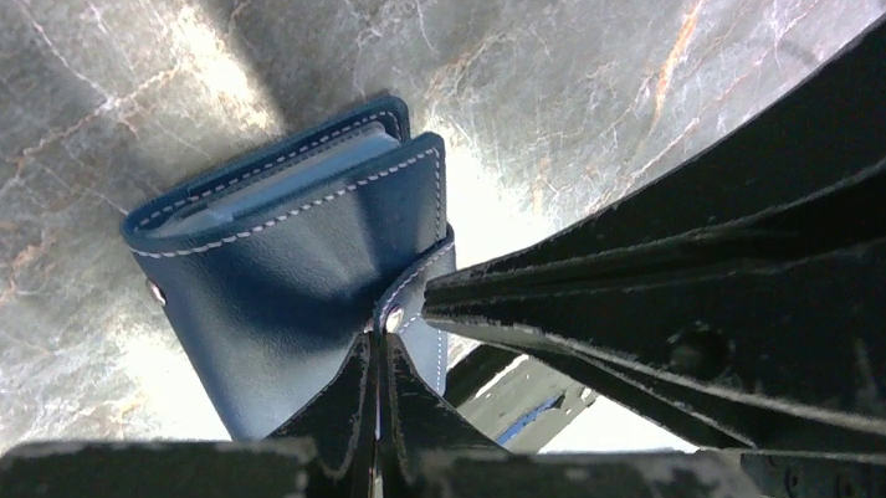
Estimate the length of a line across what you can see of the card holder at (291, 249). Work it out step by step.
Real span ≈ 7.4 cm
Edges: (181, 342), (449, 228)
Span in the image = sqrt((449 - 181)^2 + (342 - 228)^2) = 291 px
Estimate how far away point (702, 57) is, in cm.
21.0
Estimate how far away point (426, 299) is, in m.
0.145
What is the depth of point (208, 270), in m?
0.111
